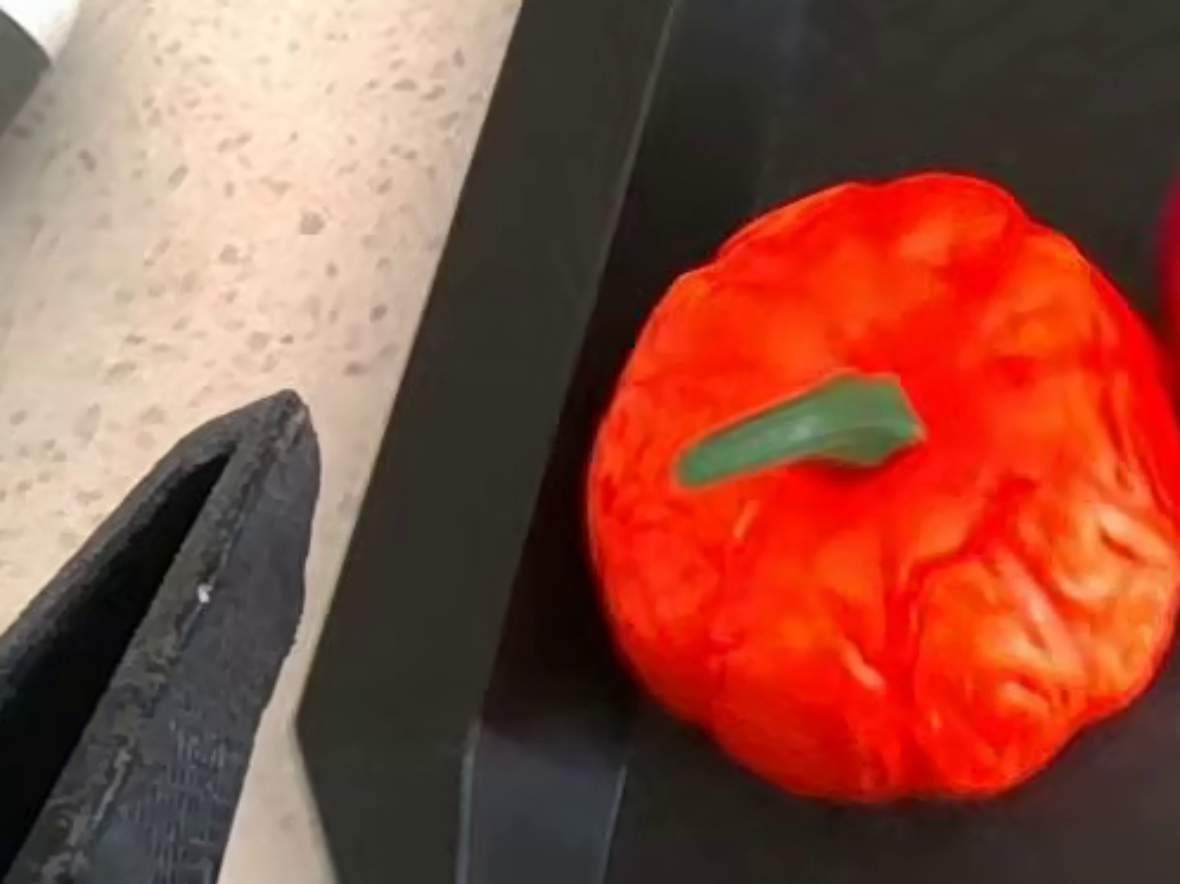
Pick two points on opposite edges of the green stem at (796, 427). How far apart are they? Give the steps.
True span ~ 2.7 cm
Opposite edges: (698, 440), (914, 413)
Apparent span = sqrt((914 - 698)**2 + (440 - 413)**2) = 218 px
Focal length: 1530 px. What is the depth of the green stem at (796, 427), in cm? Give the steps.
Distance from the camera = focal length * true span / apparent span = 1530 * 2.7 / 218 = 18.9 cm
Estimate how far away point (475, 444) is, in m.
0.237
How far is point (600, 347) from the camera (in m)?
0.241
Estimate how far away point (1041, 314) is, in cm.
19.9
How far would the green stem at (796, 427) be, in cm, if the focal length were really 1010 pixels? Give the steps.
Distance from the camera = focal length * true span / apparent span = 1010 * 2.7 / 218 = 12.5 cm
